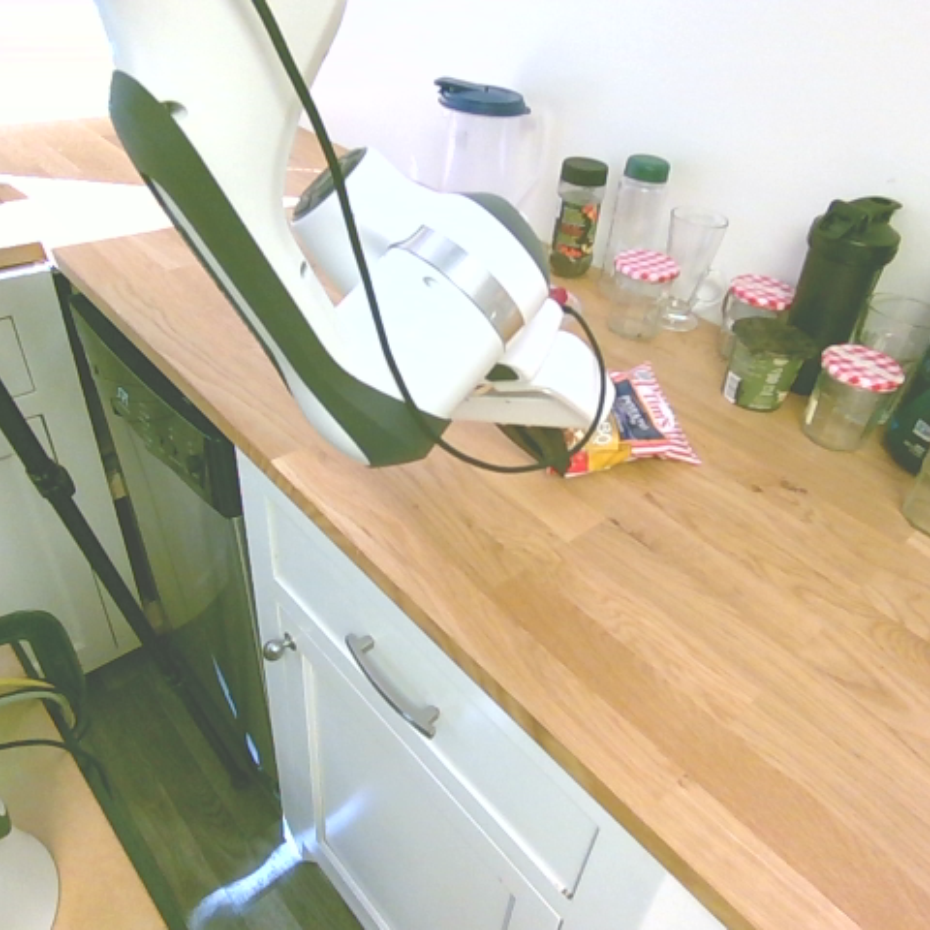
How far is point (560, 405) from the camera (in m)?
0.583
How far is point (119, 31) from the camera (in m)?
0.290
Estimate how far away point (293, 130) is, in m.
0.324
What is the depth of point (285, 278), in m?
0.360
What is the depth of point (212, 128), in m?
0.302
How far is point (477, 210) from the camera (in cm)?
44.0
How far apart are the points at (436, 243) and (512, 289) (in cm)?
5.1
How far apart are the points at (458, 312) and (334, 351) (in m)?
0.077
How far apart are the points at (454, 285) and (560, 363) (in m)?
0.144
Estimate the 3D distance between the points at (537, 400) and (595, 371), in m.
0.050
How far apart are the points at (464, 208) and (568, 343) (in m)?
0.152
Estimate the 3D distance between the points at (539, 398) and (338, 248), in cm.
19.0
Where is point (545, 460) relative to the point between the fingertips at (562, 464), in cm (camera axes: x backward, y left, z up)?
2.0, 1.8, 0.4
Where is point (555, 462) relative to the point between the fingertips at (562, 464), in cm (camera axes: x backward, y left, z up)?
2.6, 1.0, 0.2
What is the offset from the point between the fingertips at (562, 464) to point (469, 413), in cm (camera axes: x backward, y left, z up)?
5.5, 8.7, 4.4
